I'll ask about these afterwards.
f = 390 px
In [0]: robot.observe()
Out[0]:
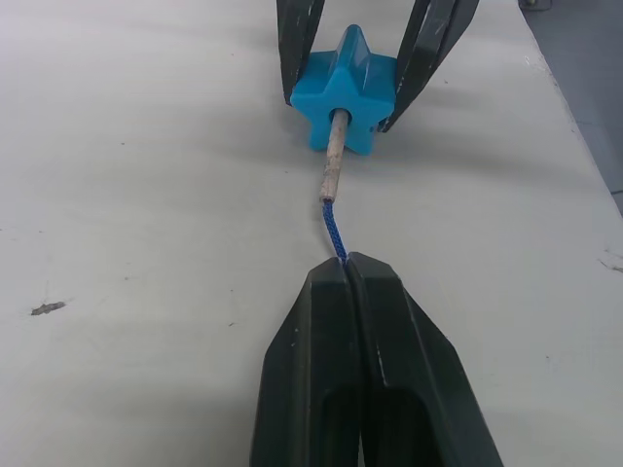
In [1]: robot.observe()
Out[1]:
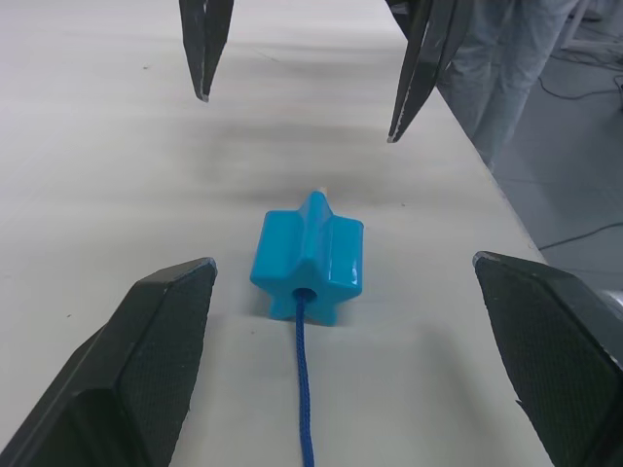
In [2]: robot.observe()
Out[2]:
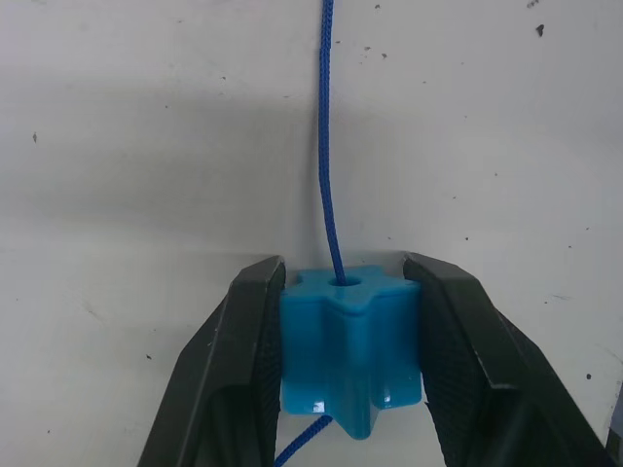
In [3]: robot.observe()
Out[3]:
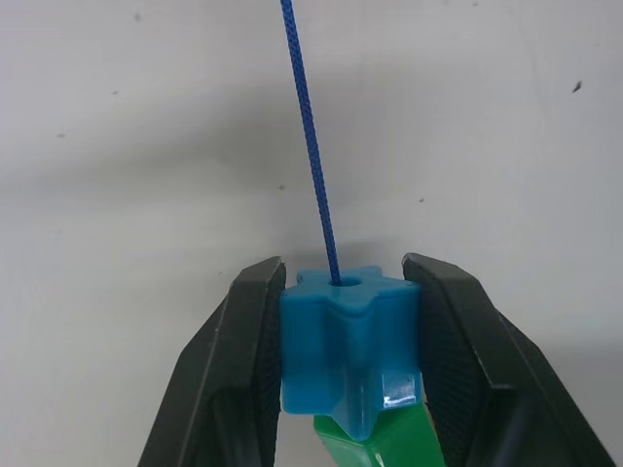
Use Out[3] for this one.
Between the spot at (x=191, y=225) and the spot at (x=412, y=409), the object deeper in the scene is the spot at (x=191, y=225).
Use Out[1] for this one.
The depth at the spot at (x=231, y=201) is 0.16 meters.
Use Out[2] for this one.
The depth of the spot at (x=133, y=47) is 0.09 meters.
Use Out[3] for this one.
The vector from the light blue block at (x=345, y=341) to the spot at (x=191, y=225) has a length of 0.07 meters.
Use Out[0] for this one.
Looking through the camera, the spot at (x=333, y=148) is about 0.12 meters away.
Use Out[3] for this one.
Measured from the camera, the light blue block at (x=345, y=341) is 0.08 meters away.
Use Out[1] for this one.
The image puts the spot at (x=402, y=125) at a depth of 0.13 meters.
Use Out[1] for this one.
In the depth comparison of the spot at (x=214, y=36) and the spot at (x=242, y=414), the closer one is the spot at (x=242, y=414).
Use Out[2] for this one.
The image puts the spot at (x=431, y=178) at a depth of 0.10 meters.
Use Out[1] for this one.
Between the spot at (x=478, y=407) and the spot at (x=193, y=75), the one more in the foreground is the spot at (x=478, y=407).
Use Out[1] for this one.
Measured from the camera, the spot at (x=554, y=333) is 0.07 meters away.
